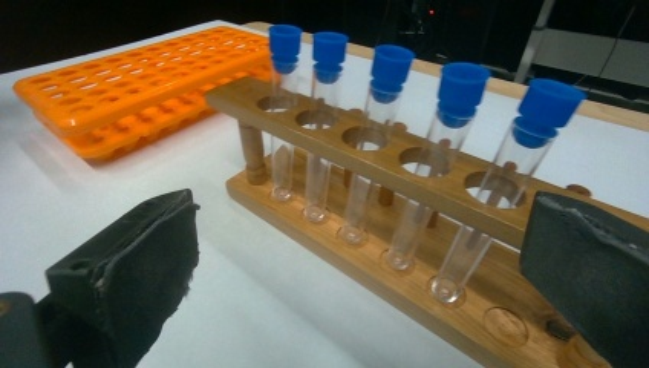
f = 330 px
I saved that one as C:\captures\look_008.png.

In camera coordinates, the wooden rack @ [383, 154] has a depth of 149mm.
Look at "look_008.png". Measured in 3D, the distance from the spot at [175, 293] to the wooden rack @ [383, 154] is 102mm.
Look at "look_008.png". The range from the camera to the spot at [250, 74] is 374mm.
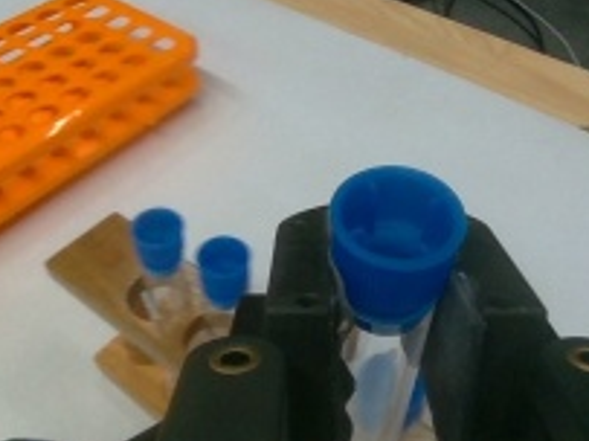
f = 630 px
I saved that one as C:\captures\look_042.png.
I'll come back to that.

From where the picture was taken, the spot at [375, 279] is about 76mm away.
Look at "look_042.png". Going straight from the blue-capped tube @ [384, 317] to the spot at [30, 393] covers 266mm.
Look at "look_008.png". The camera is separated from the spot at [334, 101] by 165mm.
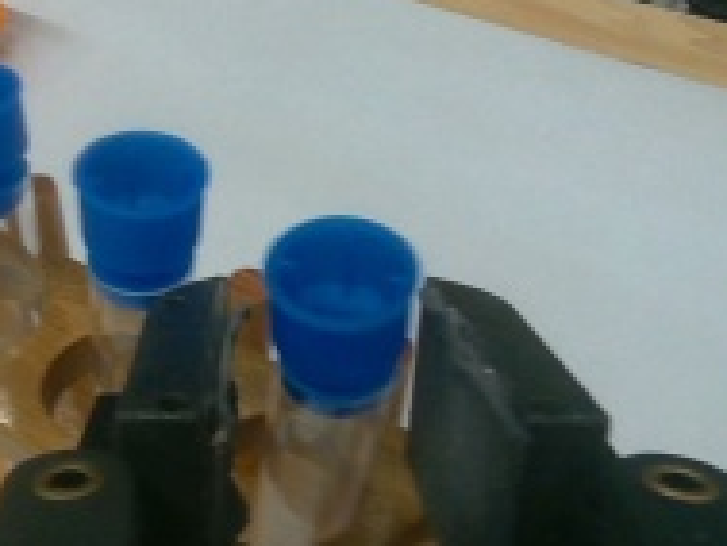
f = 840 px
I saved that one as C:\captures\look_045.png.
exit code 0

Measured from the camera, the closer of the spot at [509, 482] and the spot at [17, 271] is the spot at [509, 482].
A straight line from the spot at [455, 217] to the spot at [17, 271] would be 188mm long.
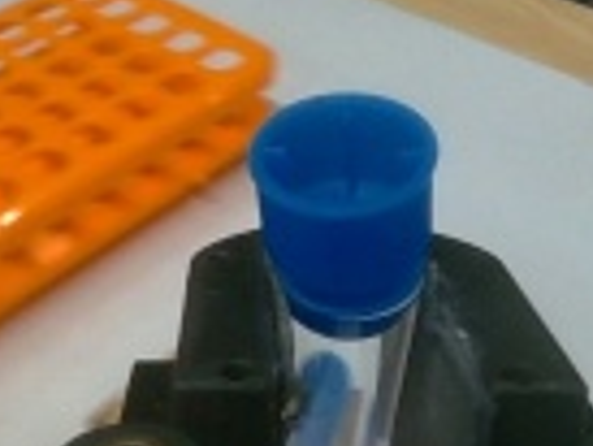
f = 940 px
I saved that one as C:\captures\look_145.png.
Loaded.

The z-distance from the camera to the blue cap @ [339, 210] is 66mm.
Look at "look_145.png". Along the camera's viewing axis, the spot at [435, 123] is 432mm out.
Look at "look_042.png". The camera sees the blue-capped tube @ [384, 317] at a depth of 80mm.
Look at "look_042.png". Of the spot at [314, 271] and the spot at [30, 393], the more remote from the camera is the spot at [30, 393].
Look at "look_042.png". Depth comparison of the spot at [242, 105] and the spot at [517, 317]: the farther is the spot at [242, 105].
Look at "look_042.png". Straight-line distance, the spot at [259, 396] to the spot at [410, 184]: 35mm.
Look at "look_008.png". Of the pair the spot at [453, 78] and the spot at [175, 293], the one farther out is the spot at [453, 78].
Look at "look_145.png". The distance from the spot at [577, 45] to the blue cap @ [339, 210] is 483mm.
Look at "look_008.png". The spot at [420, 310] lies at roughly 171mm from the camera.
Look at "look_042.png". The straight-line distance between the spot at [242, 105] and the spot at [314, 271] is 375mm.
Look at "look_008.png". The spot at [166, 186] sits 265mm from the camera.
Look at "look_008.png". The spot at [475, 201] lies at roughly 125mm from the camera.
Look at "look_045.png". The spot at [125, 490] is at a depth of 66mm.
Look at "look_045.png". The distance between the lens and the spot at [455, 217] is 294mm.
